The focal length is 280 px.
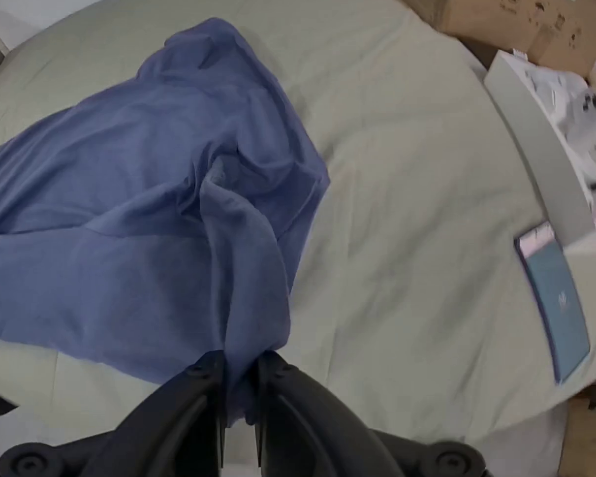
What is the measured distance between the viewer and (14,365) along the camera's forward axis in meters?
0.169

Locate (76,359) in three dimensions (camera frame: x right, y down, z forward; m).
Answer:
(-0.193, 0.112, 0.180)

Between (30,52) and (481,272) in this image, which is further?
(30,52)

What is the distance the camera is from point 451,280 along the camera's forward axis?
0.220 meters

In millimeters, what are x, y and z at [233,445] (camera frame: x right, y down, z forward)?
(-41, 158, 171)

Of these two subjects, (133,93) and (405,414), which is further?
(133,93)

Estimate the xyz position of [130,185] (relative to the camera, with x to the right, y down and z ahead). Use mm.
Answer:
(-161, -53, 234)

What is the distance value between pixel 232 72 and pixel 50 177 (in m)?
0.261

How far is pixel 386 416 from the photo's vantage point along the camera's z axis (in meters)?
0.179

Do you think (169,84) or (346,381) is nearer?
(346,381)

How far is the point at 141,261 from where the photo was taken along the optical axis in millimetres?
208

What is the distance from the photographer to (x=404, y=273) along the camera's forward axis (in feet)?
0.727

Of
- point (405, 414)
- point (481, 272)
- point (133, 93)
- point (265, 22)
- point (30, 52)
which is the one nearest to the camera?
point (405, 414)

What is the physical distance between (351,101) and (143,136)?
236 mm

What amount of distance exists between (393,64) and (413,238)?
264 mm

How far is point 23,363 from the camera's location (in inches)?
6.74

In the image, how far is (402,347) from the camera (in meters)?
0.199

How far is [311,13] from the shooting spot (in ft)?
1.315

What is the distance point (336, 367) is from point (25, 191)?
0.391 meters

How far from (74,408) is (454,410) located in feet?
1.088

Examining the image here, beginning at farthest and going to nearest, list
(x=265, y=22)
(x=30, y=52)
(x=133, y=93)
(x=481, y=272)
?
(x=30, y=52) → (x=265, y=22) → (x=133, y=93) → (x=481, y=272)

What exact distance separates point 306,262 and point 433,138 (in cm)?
20.3

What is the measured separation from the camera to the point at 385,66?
33.2 cm
